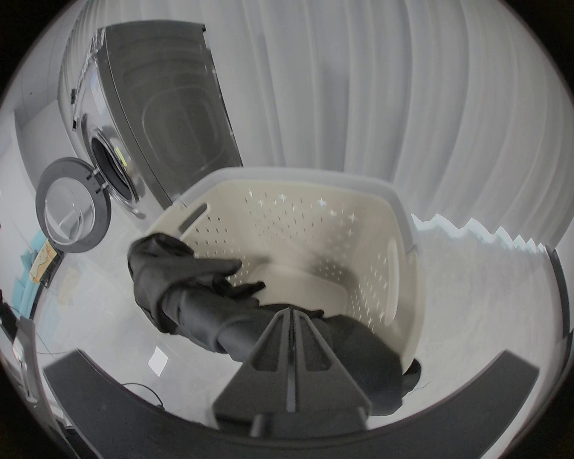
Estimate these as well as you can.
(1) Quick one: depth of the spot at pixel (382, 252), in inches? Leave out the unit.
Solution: 8
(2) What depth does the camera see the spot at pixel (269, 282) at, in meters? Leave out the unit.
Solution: 0.51
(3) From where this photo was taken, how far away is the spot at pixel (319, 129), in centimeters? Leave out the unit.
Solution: 51
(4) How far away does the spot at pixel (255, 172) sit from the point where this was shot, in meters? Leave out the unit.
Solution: 0.31
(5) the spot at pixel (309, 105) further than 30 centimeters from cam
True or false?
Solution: True.
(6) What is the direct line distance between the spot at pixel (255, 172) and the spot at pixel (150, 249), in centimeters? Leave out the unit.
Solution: 24
